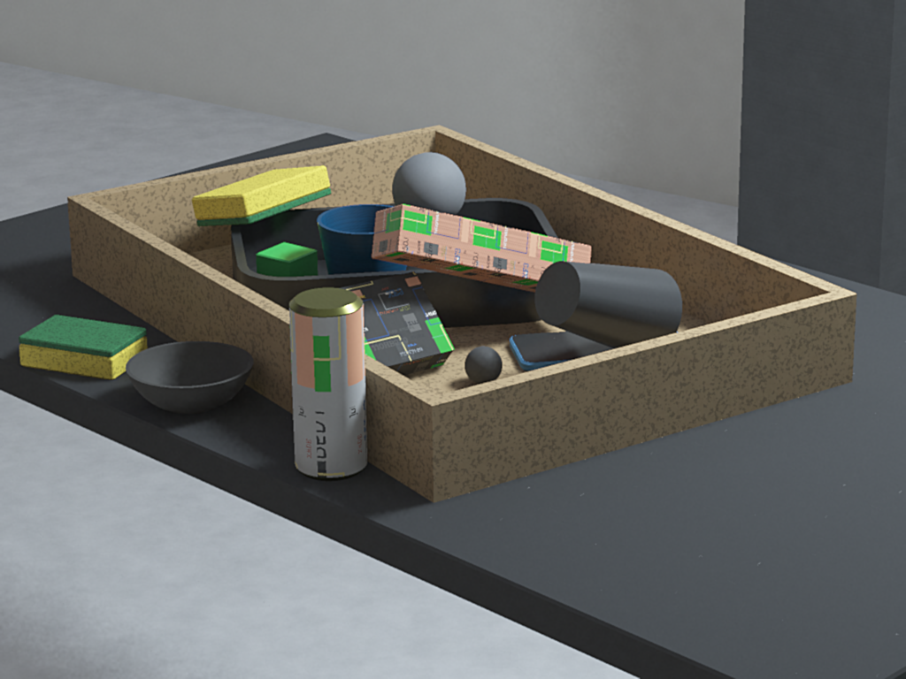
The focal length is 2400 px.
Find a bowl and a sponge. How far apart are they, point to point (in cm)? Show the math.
Bowl: at (189, 375), depth ≈ 192.5 cm
Sponge: at (81, 347), depth ≈ 194.4 cm
Offset in the image plane ≈ 9.2 cm
Depth offset = 194.4 - 192.5 = 1.9 cm
Straight-line distance = √(offset in the image plane² + depth offset²) = √(9.2² + 1.9²) = 9.4 cm
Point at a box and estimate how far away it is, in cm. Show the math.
Location: (469, 247)
Edge pixels: (474, 278), (486, 223)
Apparent size = √((486 - 474)² + (278 - 223)²) = 56 px
Real size ≈ 4.8 cm
Distance from the camera = focal length × real size / apparent size = 2400 × 4.8 / 56 = 205.7 cm
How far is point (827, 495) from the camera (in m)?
1.72
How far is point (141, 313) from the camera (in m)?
2.08
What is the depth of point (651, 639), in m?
1.52
